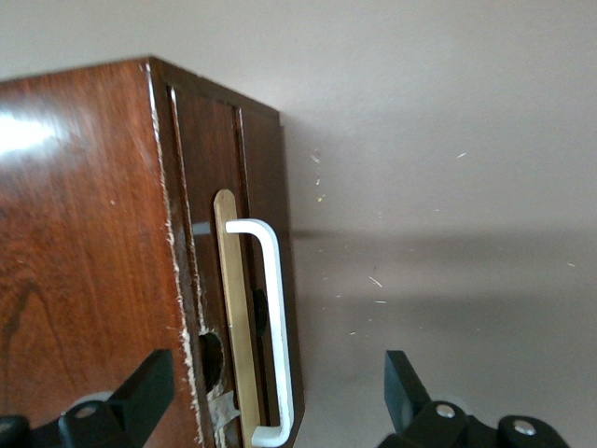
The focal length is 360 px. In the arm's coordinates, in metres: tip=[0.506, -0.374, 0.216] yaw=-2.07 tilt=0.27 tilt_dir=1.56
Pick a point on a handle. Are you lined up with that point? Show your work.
Handle: pixel (275, 309)
Where the gripper would land: (343, 241)
Gap right in the image ≈ -0.023 m
Gap up in the image ≈ -0.006 m
Image right, in the arm's axes = (cos(yaw), sin(yaw)) = (cos(-2.07), sin(-2.07)) = (-0.479, -0.878)
Image up, in the arm's axes = (-sin(yaw), cos(yaw)) = (0.878, -0.479)
Move = gap right × image right + gap up × image up = -0.023 × (-0.479, -0.878) + (-0.006) × (0.878, -0.479) = (0.006, 0.023) m
New position = tip + move = (0.506, -0.374) + (0.006, 0.023) = (0.512, -0.351) m
Distance to move = √(0.006² + 0.023²) = 0.024 m
Lined up (within 0.02 m)? 0.024 ≥ 0.02, so no
